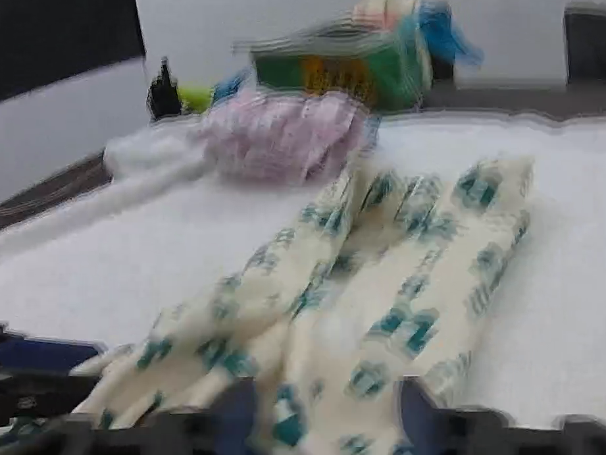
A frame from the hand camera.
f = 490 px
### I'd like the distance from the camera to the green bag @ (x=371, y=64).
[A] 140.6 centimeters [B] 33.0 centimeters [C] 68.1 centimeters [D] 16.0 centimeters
[C]

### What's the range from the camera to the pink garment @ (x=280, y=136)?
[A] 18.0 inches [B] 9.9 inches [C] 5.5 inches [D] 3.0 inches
[A]

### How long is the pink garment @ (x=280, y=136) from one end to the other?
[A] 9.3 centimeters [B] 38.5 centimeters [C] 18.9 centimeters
[C]

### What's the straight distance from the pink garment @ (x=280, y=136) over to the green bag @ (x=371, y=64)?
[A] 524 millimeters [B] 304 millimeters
[B]

